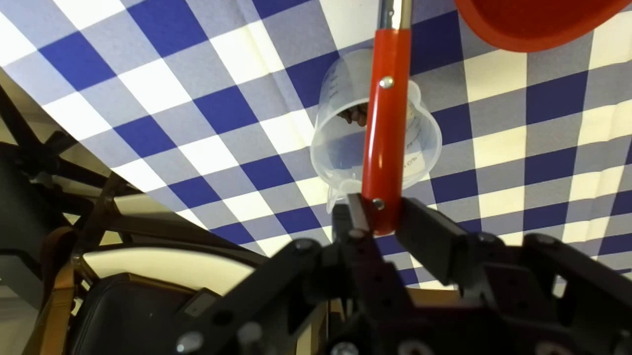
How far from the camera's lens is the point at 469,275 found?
0.098 metres

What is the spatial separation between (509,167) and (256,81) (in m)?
0.262

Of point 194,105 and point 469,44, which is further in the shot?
point 194,105

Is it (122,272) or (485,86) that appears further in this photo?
(122,272)

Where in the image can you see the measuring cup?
(326, 133)

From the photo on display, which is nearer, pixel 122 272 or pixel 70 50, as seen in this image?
pixel 70 50

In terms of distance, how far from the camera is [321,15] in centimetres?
26.3

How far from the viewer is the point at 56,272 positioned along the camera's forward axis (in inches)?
31.95

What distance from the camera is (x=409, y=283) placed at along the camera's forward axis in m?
0.526

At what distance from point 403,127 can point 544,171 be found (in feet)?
0.941

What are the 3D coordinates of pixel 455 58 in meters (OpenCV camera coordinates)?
(0.110, -0.094, 0.284)

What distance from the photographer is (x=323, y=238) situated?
45.4 centimetres

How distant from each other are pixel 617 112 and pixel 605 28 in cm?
8.8

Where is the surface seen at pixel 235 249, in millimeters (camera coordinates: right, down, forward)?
(-199, 180, 899)

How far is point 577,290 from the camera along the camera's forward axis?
0.101 meters

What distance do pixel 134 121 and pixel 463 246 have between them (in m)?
0.313

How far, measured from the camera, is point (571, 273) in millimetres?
106

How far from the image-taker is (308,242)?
4.74 inches
